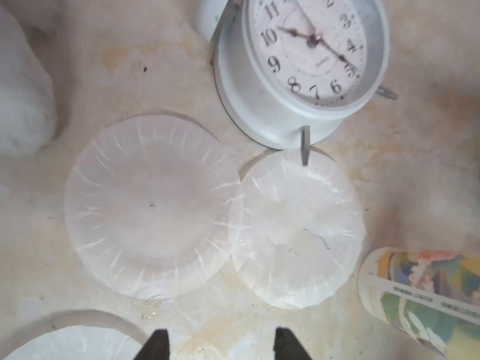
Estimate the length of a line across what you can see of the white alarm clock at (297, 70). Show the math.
True size ≈ 11.5 cm
Endpoints: (214, 70), (385, 70)
Apparent size = 385 - 214 = 171 px
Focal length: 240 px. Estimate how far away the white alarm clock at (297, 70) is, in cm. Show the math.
Depth = focal length × true size / apparent size = 240 × 11.5 / 171 = 16.1 cm
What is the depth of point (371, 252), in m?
0.218
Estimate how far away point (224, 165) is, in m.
0.180
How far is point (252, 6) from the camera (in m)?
0.141
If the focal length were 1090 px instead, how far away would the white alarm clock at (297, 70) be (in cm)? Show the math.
Depth = focal length × true size / apparent size = 1090 × 11.5 / 171 = 73.3 cm
